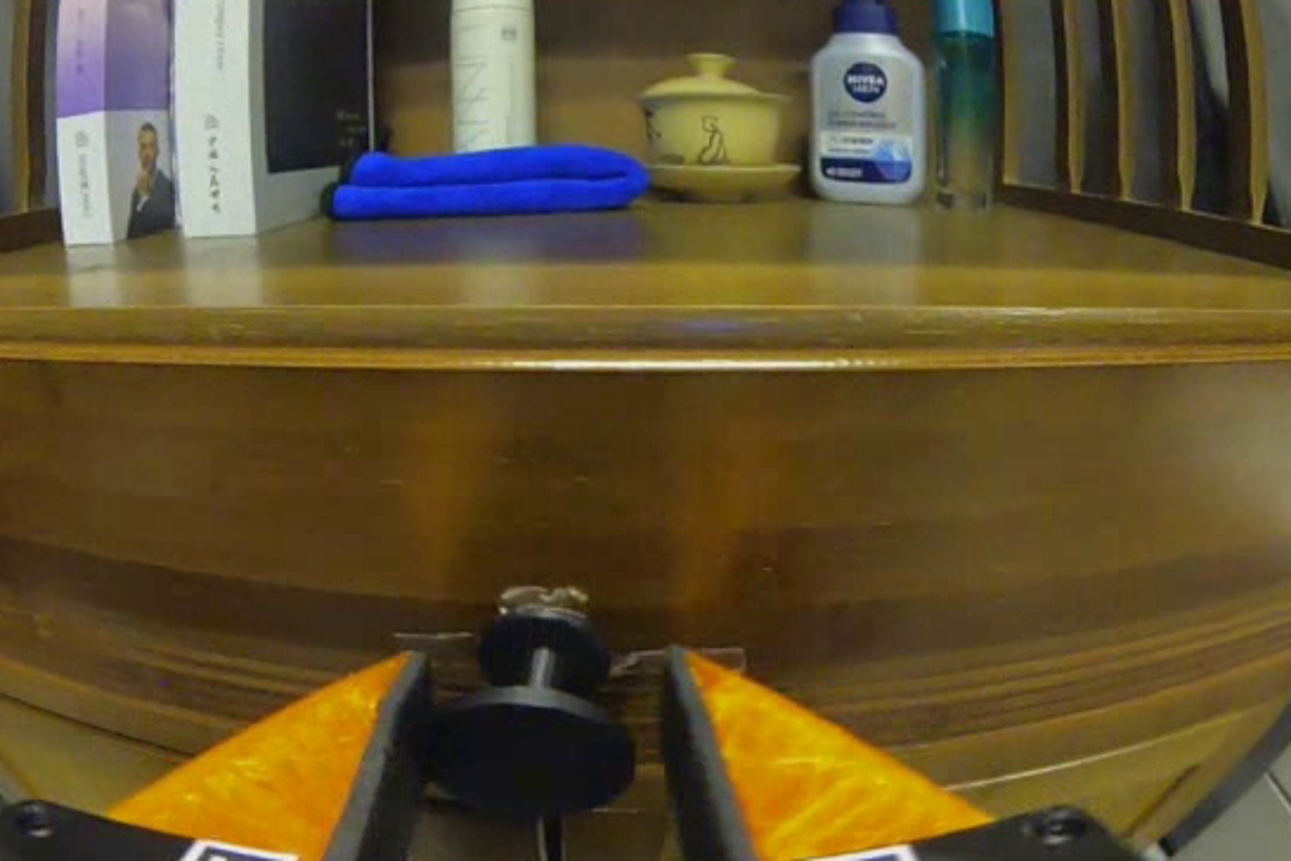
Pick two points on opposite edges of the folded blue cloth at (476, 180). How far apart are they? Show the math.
Physical span ≈ 13.3 cm
Edges: (335, 187), (647, 173)
Apparent span = √((647 − 335)² + (187 − 173)²) = 312 px
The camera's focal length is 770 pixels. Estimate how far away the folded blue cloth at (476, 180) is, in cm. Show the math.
Depth = focal length × physical span ÷ apparent span = 770 × 13.3 ÷ 312 = 32.8 cm
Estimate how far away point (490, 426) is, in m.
0.140
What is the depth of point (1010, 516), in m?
0.138
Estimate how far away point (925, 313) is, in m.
0.137
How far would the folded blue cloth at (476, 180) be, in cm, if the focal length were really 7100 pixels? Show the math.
Depth = focal length × physical span ÷ apparent span = 7100 × 13.3 ÷ 312 = 302.7 cm
